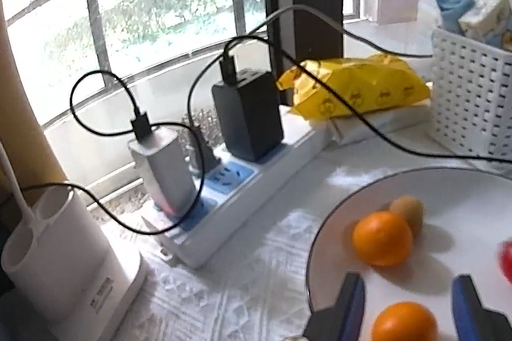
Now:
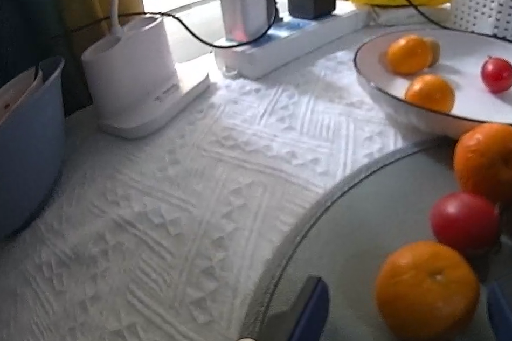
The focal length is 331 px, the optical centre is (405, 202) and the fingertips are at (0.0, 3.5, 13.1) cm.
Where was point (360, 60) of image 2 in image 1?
[319, 257]
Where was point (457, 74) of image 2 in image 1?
[448, 248]
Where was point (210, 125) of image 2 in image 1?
out of view
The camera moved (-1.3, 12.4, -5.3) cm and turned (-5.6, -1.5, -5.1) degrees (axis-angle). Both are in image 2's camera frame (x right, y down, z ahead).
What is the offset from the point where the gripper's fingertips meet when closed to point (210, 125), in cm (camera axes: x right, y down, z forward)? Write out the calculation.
Match in image 1: out of view, so can't triangulate
Depth by eye ≈ 20.7 cm
Right of the camera ≈ -14.2 cm
Down from the camera ≈ -5.6 cm
Offset = (right, down, depth) − fingertips = (-14.2, -5.6, 20.7) − (0.0, 3.5, 13.1) = (-14.2, -9.1, 7.6) cm
Between the fingers? no
